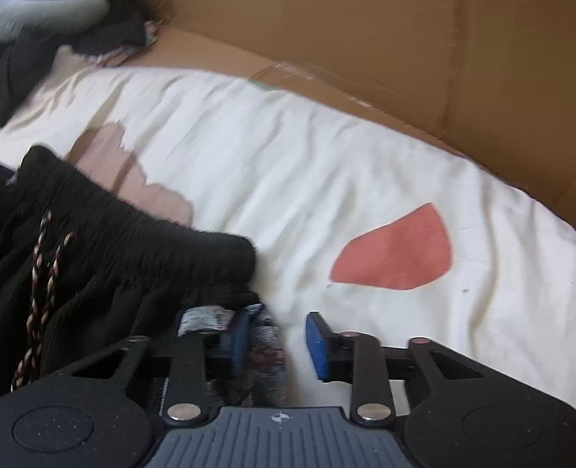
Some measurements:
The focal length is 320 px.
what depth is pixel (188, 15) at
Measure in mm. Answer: 422 millimeters
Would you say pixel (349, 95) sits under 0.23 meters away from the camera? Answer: no
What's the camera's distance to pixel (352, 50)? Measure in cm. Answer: 25.2 centimeters
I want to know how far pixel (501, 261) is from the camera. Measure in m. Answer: 0.158 meters
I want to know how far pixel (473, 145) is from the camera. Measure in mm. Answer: 212 millimeters
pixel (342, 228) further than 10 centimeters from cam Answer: yes
